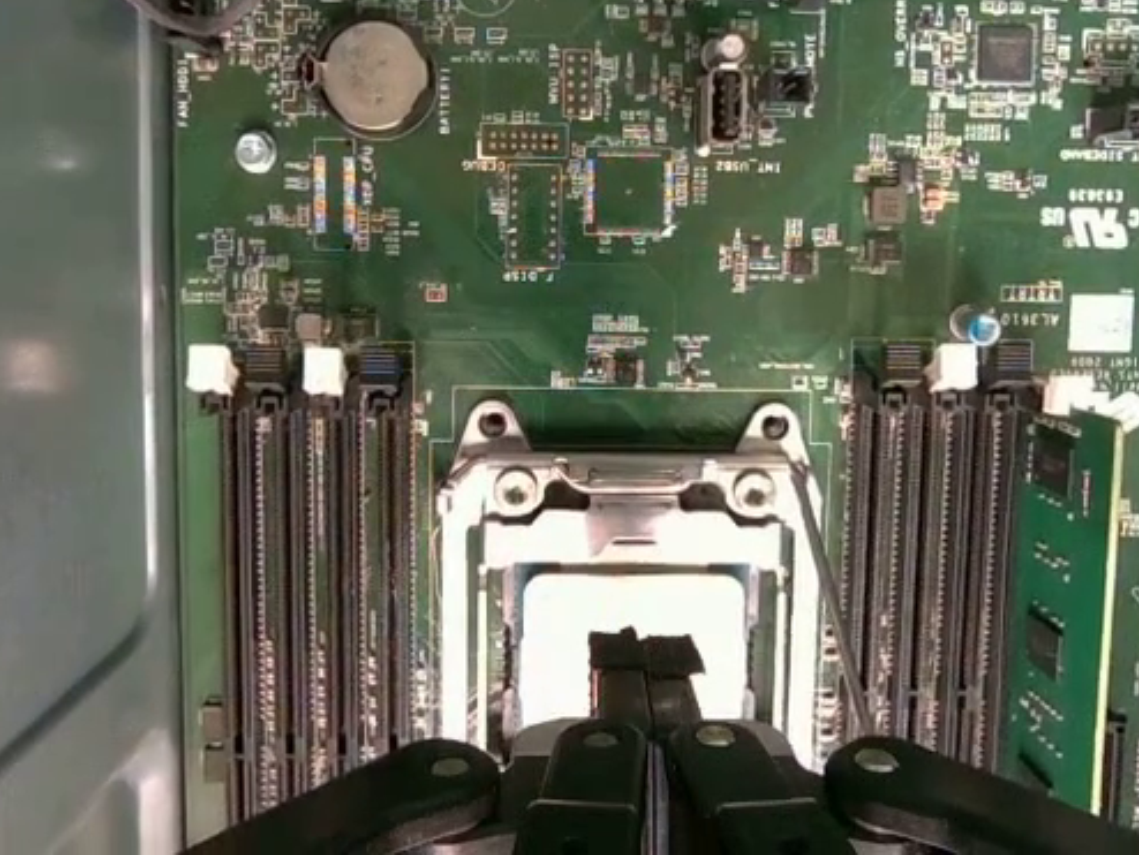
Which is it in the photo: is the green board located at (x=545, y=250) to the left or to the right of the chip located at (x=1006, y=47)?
left
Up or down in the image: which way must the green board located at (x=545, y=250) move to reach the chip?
up
